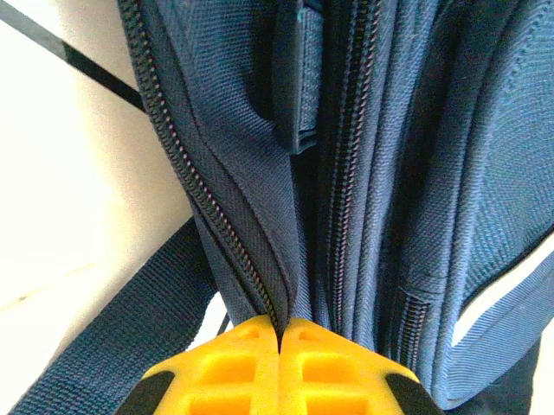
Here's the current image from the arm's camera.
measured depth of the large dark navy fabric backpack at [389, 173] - 90 mm
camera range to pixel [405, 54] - 77 mm
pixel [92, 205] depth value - 88 mm
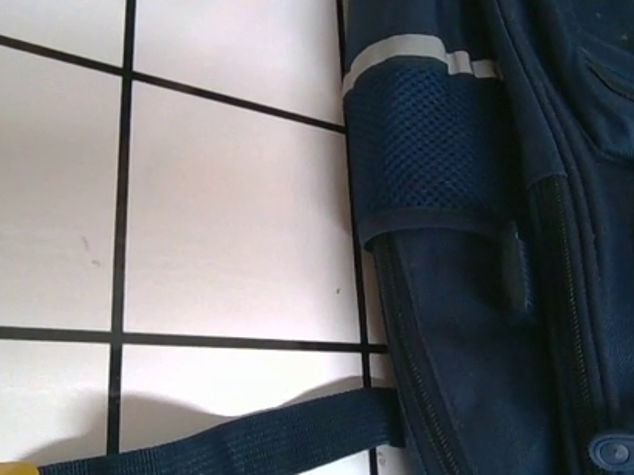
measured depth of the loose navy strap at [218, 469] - 197 mm
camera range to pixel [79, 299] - 200 mm
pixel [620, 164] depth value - 237 mm
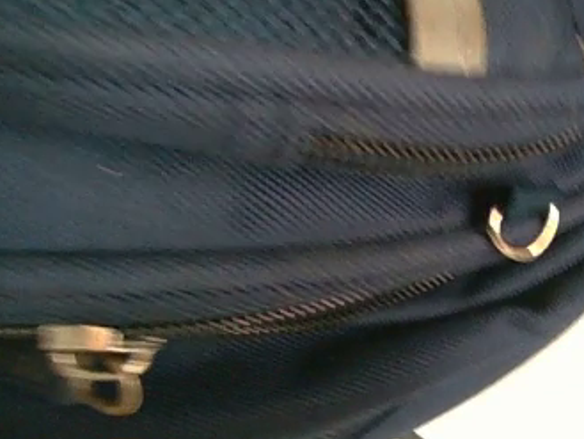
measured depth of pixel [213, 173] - 79 mm
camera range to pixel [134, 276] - 81 mm
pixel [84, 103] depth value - 68 mm
